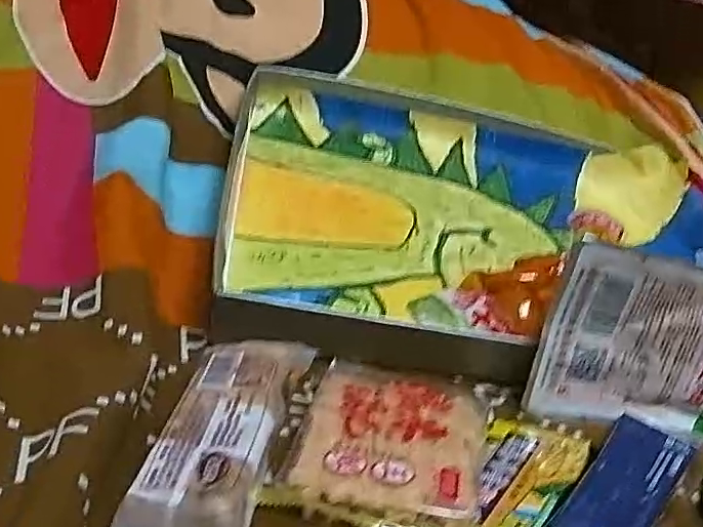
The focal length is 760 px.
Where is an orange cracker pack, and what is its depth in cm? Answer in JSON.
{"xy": [381, 450], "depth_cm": 29.2}
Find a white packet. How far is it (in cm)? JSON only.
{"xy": [656, 339], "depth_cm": 34.4}
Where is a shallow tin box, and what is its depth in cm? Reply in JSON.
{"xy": [411, 211], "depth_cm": 48.5}
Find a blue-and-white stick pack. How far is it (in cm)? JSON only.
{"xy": [617, 492], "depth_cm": 28.9}
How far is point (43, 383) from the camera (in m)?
0.297
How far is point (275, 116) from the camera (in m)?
0.536
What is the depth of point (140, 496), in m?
0.238
